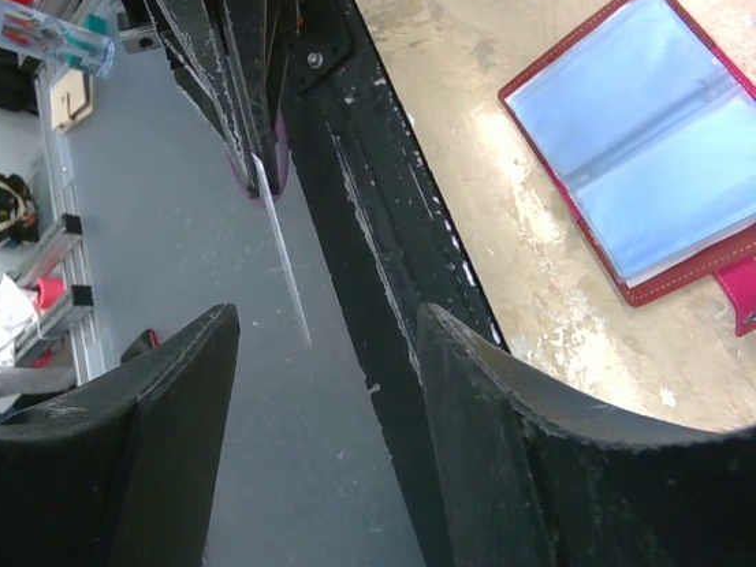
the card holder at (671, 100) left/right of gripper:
right
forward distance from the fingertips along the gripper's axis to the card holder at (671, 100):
15.6 centimetres
